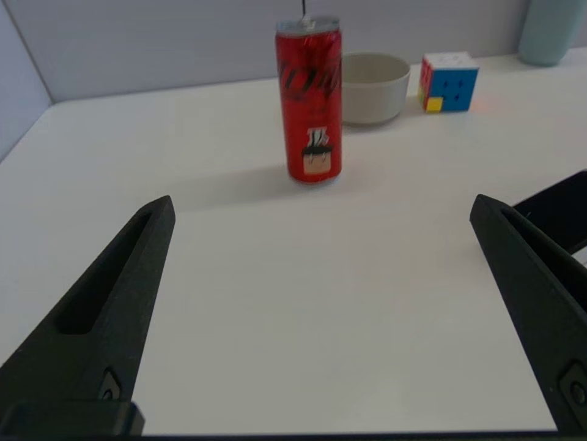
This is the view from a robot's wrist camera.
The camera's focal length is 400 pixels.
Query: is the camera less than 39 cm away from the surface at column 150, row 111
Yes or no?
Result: No.
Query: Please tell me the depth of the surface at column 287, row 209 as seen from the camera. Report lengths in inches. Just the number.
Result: 15.0
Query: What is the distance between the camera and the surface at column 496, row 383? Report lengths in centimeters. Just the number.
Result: 23.3
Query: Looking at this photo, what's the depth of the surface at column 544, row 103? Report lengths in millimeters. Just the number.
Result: 504
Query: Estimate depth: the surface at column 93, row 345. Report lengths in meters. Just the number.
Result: 0.071
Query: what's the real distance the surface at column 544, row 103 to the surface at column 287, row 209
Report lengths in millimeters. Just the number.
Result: 380
